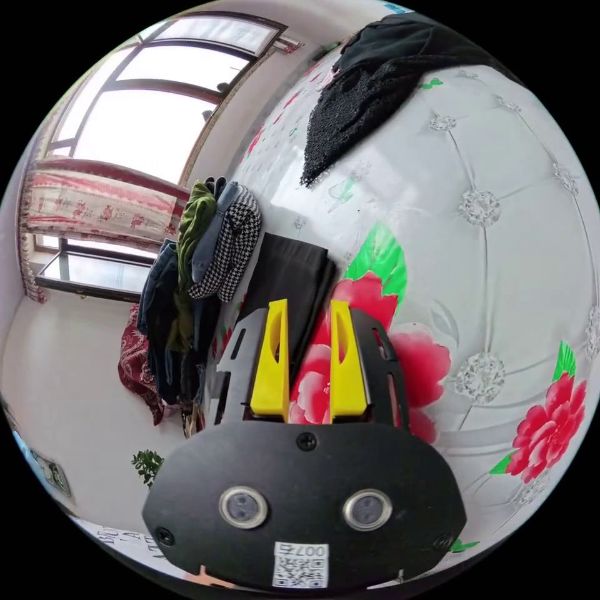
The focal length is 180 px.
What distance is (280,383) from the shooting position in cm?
6.9

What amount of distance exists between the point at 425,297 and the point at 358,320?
58 mm

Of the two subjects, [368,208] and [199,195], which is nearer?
[368,208]

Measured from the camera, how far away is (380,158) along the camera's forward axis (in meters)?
0.145

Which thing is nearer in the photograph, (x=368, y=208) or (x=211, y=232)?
(x=368, y=208)

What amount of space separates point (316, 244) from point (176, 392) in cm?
88.4

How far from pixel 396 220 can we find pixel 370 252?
0.125 feet

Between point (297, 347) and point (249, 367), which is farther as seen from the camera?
point (297, 347)

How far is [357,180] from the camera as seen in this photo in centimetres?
17.1

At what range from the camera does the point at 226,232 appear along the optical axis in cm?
33.3

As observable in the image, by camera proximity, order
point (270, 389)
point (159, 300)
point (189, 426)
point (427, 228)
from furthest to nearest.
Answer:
1. point (189, 426)
2. point (159, 300)
3. point (427, 228)
4. point (270, 389)

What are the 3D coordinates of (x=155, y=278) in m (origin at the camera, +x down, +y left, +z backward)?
(-0.081, 0.411, -0.391)

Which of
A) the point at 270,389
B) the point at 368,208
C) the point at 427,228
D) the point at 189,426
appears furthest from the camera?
the point at 189,426

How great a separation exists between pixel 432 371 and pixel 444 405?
0.026 meters

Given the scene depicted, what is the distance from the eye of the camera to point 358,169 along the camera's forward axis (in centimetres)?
17.1

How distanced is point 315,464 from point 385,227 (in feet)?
0.556

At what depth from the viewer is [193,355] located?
24.77 inches

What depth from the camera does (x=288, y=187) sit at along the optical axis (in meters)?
0.309

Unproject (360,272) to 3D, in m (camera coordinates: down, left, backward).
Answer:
(-0.032, -0.055, -0.157)

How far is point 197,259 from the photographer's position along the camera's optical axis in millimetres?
323

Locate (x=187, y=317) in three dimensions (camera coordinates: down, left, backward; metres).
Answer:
(0.030, 0.347, -0.473)

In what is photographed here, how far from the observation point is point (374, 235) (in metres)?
0.148

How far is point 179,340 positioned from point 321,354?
0.607 meters
